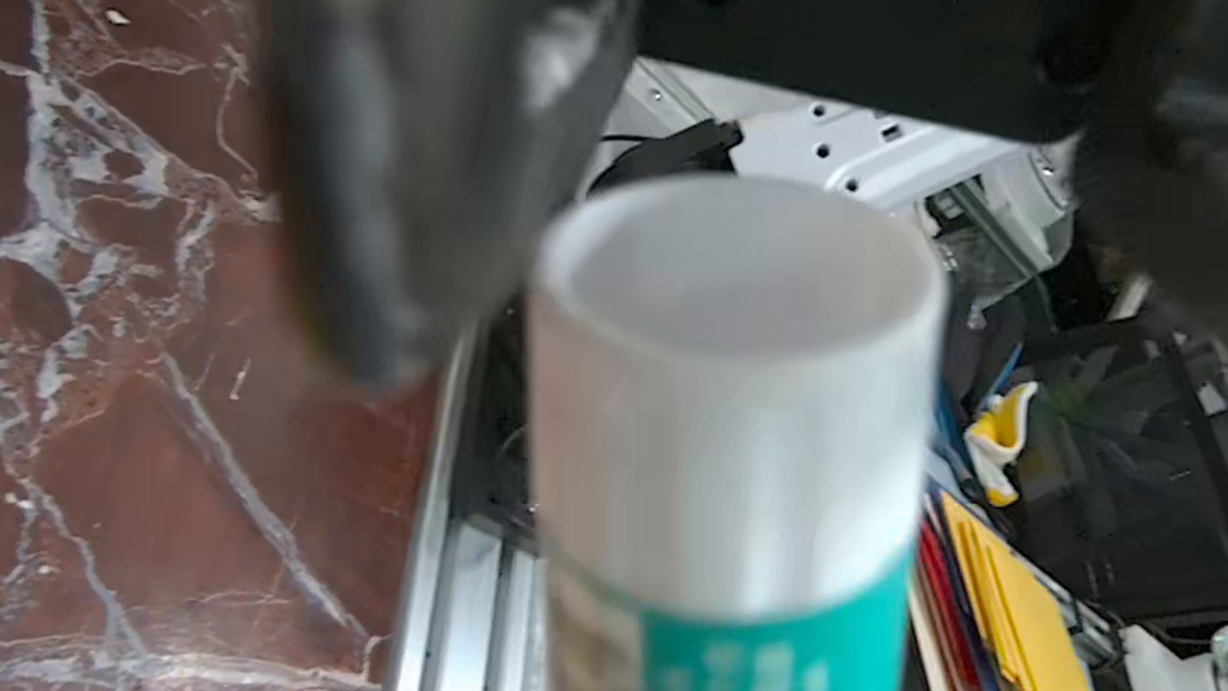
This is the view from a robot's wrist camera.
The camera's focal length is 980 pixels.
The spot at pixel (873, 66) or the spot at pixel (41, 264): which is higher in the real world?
spot at pixel (873, 66)
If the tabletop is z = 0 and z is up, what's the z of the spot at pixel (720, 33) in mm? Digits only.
287
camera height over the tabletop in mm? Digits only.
325
